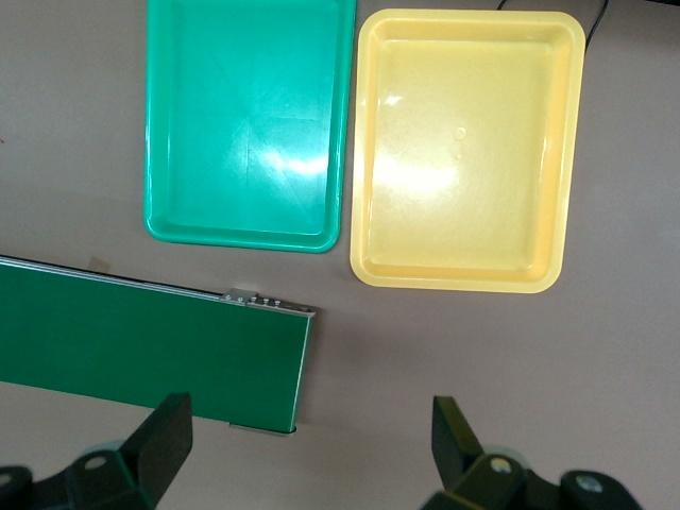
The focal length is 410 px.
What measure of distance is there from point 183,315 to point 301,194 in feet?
0.687

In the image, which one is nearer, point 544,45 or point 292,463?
point 544,45

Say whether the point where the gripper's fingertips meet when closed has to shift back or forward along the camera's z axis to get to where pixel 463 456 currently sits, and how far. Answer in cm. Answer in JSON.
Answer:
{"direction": "back", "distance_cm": 5.1}

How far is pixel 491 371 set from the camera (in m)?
0.558

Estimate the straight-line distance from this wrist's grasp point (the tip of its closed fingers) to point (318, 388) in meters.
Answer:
0.426

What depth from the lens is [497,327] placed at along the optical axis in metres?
0.550

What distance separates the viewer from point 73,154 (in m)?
0.546

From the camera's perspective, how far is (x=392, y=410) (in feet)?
1.874

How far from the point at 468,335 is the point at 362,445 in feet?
0.707

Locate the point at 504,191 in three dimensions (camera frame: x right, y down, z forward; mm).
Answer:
(208, -84, 528)

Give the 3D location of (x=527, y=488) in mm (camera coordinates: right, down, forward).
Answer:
(45, 56, 98)

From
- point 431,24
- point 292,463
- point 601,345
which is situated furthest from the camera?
point 292,463

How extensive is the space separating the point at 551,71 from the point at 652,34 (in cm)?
12.7

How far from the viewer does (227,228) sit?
547 mm

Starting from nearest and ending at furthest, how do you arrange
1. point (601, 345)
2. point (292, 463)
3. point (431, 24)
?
point (431, 24)
point (601, 345)
point (292, 463)

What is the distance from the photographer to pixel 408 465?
580mm

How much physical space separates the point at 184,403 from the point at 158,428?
0.020 metres

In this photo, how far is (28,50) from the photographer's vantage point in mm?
532

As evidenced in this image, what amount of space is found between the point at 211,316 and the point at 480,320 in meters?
0.347

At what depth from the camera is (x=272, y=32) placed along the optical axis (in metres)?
0.516

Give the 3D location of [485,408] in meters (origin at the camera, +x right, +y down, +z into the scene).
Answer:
(0.197, 0.210, 0.565)

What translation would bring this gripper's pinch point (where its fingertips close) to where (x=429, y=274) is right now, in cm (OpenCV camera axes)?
(12.3, -3.7, 36.6)

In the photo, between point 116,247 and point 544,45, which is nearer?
point 544,45

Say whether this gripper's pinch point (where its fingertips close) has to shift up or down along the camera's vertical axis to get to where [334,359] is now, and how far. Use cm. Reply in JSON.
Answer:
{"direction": "down", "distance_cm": 8.2}

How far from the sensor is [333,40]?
515mm

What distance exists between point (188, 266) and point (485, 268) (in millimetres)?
397

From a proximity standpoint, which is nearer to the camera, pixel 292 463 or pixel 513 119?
pixel 513 119
